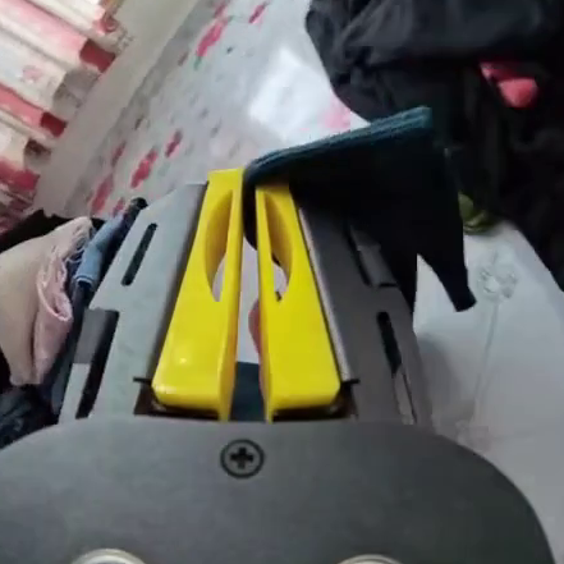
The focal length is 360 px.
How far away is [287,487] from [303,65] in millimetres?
769

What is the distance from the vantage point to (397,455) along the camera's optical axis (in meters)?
0.055

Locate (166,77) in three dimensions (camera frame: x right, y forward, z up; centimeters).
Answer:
(-52.8, 140.5, 93.3)

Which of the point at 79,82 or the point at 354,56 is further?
the point at 79,82

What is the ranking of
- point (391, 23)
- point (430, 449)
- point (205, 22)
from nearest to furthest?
point (430, 449) < point (391, 23) < point (205, 22)

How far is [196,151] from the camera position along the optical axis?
887mm

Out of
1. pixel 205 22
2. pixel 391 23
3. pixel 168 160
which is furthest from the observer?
pixel 205 22

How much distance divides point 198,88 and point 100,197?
725 mm

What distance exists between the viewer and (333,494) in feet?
0.167

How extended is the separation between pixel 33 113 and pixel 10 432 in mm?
1529

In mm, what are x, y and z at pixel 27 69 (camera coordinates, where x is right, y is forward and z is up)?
(-1253, 1239, 978)

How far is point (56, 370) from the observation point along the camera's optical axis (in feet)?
2.322

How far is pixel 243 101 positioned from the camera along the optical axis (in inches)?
31.03

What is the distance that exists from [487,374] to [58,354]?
754 mm

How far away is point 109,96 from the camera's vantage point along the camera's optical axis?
1.535 meters

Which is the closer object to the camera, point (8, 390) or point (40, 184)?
point (8, 390)

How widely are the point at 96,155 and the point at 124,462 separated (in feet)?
6.784

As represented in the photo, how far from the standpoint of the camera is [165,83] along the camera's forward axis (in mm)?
1376

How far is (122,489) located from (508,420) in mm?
321

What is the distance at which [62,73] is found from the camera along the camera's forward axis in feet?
4.359

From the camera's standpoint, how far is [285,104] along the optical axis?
0.656 m

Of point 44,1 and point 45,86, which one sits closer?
point 44,1

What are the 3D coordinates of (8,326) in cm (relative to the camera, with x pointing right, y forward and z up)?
(-59.4, 66.0, -13.8)
